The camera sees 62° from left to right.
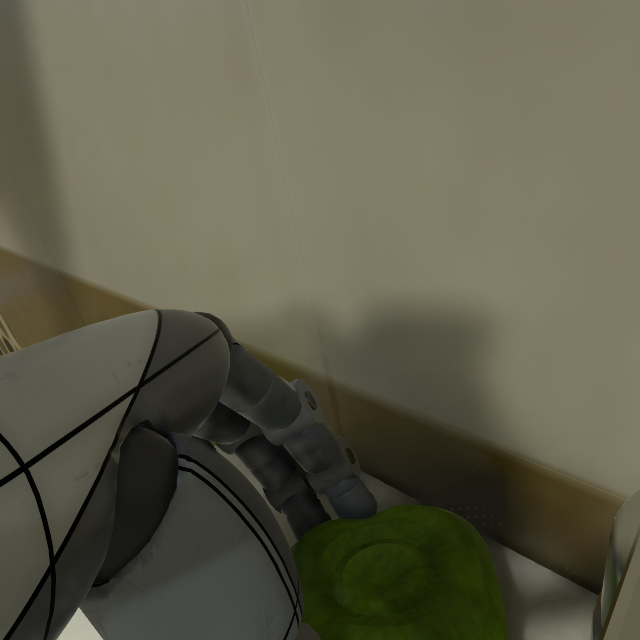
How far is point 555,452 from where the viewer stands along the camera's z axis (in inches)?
6.79

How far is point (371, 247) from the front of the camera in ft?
0.602

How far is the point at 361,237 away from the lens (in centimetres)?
18.4

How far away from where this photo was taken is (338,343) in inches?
8.81

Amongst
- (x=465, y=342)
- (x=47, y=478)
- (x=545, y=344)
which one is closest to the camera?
(x=47, y=478)

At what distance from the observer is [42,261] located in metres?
0.455

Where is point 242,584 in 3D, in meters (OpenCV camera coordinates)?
(-0.012, 0.041, 0.083)

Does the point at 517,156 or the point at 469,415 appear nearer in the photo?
the point at 517,156

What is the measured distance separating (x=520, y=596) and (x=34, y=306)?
527 millimetres

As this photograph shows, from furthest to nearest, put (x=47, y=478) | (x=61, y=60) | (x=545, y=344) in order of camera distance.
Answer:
1. (x=61, y=60)
2. (x=545, y=344)
3. (x=47, y=478)

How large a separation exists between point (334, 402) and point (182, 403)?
0.501ft

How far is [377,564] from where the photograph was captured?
0.546 ft

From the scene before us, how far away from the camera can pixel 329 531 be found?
17.7 centimetres

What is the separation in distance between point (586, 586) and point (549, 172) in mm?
152

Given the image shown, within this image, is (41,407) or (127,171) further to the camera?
(127,171)

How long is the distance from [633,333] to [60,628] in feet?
0.445

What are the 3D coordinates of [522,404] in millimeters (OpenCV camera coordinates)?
(65, 27, 172)

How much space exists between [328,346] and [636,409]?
118 millimetres

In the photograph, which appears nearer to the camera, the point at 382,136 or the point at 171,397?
the point at 171,397

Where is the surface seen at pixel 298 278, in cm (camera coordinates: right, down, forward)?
(-0.9, -1.7, 22.0)

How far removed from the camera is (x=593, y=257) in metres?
0.133

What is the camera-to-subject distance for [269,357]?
26.9 centimetres

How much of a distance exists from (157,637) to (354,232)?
0.447 ft
